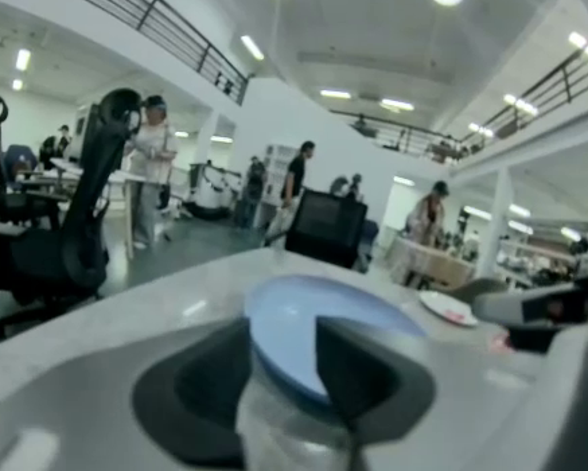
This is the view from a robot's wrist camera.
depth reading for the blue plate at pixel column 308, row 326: 0.3m.
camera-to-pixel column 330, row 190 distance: 4.0m.
